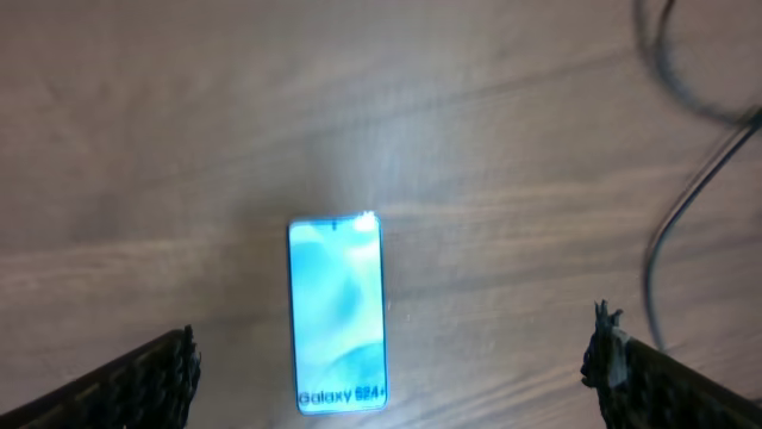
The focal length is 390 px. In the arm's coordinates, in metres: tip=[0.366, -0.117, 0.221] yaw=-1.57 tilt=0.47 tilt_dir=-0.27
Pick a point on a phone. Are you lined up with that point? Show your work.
Phone: pixel (335, 244)
Going straight down, the gripper lands at: (344, 257)
Offset right in the picture ≈ -0.008 m
Offset up in the picture ≈ 0.010 m
Picture right, in the arm's axes = (cos(yaw), sin(yaw)) = (cos(-1.57), sin(-1.57)) = (0.001, -1.000)
Picture up, in the arm's axes = (-sin(yaw), cos(yaw)) = (1.000, 0.001)
Move = offset right · picture right + offset up · picture up = -0.008 · (0.001, -1.000) + 0.010 · (1.000, 0.001) = (0.010, 0.008) m
Target = tip + move = (0.366, -0.117) + (0.010, 0.008) = (0.376, -0.109) m
Length of the move = √(0.010² + 0.008²) = 0.013 m
Lined up (within 0.02 m)? 0.013 < 0.02, so yes
